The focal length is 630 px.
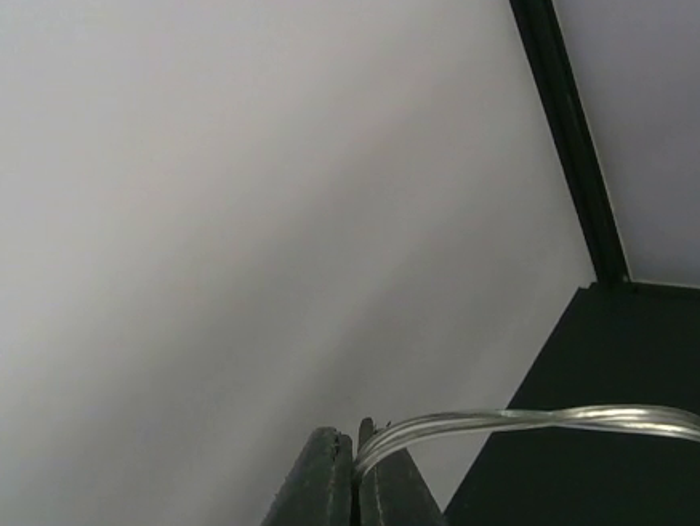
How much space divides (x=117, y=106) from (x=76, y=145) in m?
0.033

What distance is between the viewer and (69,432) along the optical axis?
1.143 ft

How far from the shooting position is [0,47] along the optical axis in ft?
1.006

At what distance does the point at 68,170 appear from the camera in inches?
13.18

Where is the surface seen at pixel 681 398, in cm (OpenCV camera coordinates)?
(31.2, 12.7, 59.0)

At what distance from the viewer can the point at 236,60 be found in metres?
0.400

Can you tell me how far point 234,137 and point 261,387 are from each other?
0.560ft

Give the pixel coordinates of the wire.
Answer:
[563,417]

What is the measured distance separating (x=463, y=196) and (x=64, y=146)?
0.359 m

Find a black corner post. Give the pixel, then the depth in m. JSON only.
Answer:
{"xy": [547, 79], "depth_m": 0.652}

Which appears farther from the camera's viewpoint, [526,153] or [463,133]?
[526,153]

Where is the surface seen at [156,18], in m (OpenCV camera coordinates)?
(-0.112, -0.142, 0.360)

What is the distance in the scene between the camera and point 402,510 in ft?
0.219

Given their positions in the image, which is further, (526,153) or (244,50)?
(526,153)

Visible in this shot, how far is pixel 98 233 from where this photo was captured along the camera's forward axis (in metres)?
0.350

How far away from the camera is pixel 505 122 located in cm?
62.2

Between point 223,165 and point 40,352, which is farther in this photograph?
point 223,165

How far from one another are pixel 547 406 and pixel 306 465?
0.622m

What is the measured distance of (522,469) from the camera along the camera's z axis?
60.6 centimetres
